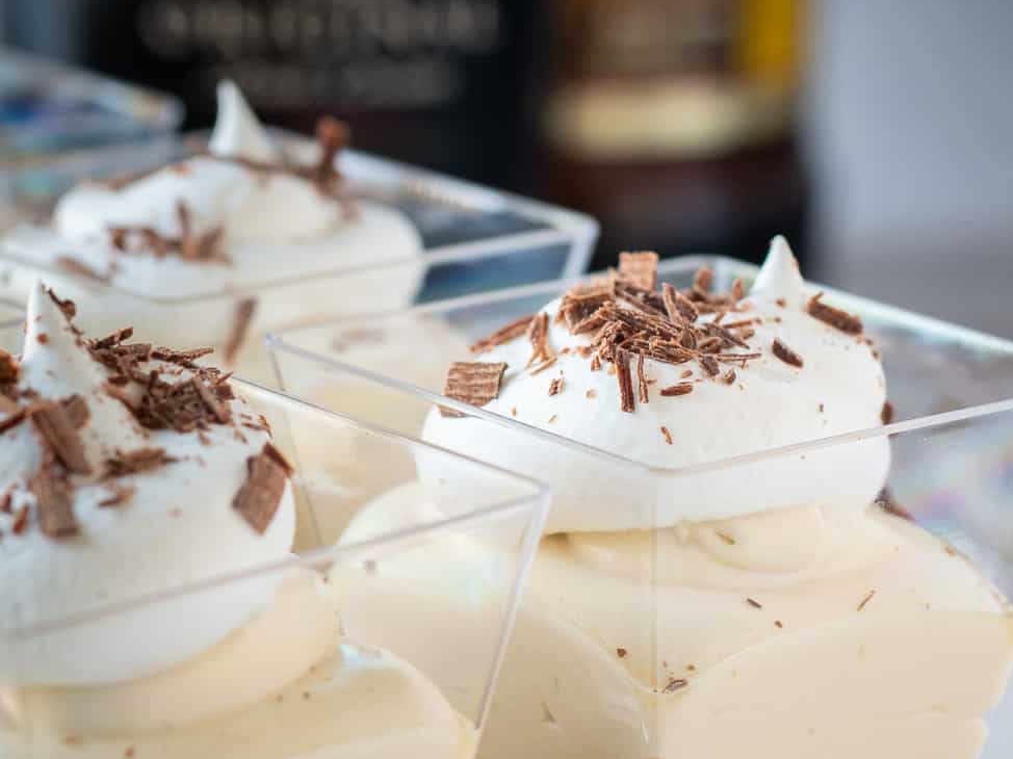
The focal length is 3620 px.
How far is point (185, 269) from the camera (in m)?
0.374
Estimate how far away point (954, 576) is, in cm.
33.3
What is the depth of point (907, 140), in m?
0.903
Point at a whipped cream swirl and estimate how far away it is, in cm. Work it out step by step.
Location: (687, 409)
Edges: (425, 432), (882, 394)
Size in the image = sqrt((882 - 425)^2 + (432 - 394)^2) = 459 px
Real size ≈ 4.0 cm
Distance from the camera = focal length * real size / size in the image = 3620 * 4.0 / 459 = 31.5 cm
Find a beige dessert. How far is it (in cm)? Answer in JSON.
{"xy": [713, 612], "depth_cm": 31.6}
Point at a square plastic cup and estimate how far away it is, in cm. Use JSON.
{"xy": [745, 643], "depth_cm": 31.7}
